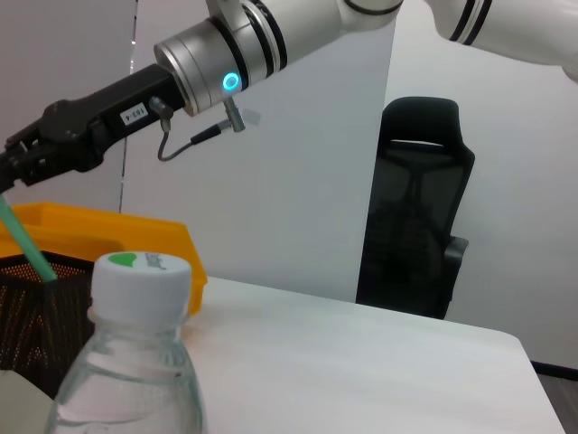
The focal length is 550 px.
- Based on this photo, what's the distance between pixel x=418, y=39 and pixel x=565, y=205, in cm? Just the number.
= 94
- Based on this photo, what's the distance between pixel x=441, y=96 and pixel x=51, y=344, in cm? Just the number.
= 220
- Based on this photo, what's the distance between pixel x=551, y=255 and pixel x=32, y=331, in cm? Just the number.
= 241
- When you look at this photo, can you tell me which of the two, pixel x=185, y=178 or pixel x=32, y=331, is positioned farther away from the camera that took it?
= pixel x=185, y=178
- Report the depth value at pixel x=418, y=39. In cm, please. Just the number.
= 233
